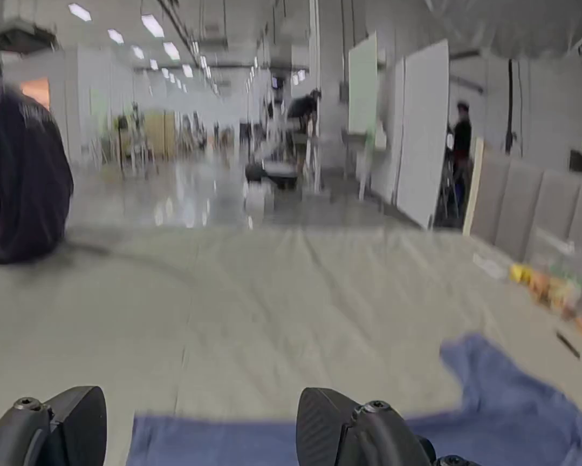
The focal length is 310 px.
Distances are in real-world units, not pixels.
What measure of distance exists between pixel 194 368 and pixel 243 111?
23.197ft

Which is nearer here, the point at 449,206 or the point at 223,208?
the point at 223,208

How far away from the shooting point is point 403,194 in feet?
11.361

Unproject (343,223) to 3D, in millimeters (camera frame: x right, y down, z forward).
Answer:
(515, -96, 3020)

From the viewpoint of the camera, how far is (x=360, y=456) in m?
0.069

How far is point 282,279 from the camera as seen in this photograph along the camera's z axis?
693 millimetres

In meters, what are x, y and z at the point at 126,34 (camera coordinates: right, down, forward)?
(-3.441, -4.788, 5.506)

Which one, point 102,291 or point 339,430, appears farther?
point 102,291

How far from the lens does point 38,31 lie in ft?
13.158

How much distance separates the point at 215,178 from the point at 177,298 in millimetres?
4514

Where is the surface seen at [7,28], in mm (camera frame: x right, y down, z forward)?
(-4985, -4250, 3247)

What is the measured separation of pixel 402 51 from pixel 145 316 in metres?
7.337

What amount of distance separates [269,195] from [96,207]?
2030 mm

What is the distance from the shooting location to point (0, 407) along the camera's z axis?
0.223 m

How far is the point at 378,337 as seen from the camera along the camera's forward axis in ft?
1.718

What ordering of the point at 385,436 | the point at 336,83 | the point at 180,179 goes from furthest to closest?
the point at 336,83 → the point at 180,179 → the point at 385,436

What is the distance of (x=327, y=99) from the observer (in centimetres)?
554.2

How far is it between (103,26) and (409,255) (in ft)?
25.892

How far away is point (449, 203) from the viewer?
12.940 ft

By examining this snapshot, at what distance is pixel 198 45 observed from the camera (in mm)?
6143

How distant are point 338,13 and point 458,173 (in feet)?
12.716

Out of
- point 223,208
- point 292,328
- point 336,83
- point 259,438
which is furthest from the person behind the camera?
point 336,83
